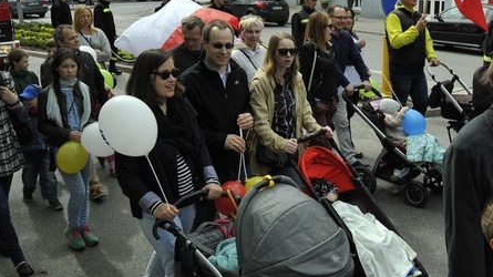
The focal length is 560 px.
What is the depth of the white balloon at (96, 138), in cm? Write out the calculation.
Endpoints: (87, 125), (106, 157)
Physical size ≈ 31.2 cm
Size in pixels = √((106 - 87)² + (157 - 125)²) = 37 px
Depth = focal length · physical size / size in pixels = 560 · 31.2 / 37 = 472.2 cm
